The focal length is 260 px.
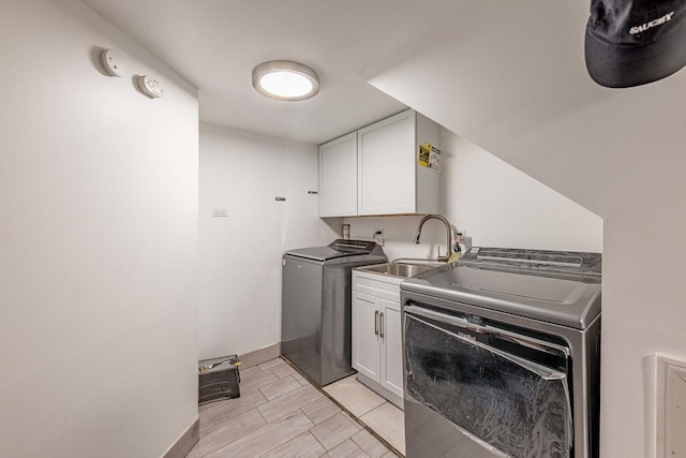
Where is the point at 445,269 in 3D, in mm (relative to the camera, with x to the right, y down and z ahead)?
(625, 249, 1575)

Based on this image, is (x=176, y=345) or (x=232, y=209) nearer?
(x=176, y=345)

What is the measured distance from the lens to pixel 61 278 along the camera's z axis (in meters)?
0.94

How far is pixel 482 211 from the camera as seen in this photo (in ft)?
6.21

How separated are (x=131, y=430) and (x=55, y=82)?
146 cm

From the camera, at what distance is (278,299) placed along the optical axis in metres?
2.69

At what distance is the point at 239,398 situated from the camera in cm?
200

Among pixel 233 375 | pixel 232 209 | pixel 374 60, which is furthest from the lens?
pixel 232 209

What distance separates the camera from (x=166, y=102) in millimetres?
1408

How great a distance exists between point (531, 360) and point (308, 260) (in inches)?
67.8

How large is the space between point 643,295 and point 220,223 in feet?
8.34

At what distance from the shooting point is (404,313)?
4.43ft

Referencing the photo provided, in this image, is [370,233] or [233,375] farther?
[370,233]

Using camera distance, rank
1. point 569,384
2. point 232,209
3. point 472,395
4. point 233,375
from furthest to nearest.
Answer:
point 232,209, point 233,375, point 472,395, point 569,384

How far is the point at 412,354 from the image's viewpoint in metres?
1.33

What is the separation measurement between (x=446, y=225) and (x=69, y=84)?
2195 mm

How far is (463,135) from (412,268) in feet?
4.75

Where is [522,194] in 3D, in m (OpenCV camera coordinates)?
(1.18, -0.22, 1.69)

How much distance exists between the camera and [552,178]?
0.82m

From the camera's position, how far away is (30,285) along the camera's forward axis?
0.85 metres

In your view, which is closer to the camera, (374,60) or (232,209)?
(374,60)

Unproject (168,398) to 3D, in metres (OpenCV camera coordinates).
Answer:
(-0.94, 0.92, 1.40)

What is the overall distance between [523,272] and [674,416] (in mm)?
786
